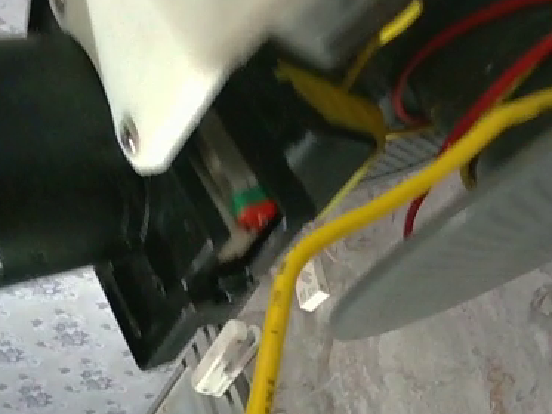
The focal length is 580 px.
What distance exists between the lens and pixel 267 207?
0.115m

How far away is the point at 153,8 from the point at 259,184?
38mm

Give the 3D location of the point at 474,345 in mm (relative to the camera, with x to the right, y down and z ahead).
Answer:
(144, 102, 432)

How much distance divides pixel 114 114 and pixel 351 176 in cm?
7.6

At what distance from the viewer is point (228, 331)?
63.9 centimetres

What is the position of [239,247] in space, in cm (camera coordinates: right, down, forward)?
(-0.8, 0.8, 11.8)

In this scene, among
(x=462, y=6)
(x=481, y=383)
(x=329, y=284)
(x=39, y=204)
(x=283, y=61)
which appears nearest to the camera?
(x=39, y=204)

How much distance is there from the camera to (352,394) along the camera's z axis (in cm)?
50.7

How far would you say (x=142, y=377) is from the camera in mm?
785

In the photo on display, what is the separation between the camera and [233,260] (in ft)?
0.395

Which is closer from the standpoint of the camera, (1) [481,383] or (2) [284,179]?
(2) [284,179]

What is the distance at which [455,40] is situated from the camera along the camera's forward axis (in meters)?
0.178

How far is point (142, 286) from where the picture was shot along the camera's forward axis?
13.9cm

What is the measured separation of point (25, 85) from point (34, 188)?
0.021 m

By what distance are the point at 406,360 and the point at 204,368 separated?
267mm

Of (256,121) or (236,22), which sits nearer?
(236,22)

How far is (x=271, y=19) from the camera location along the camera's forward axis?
9.2 cm
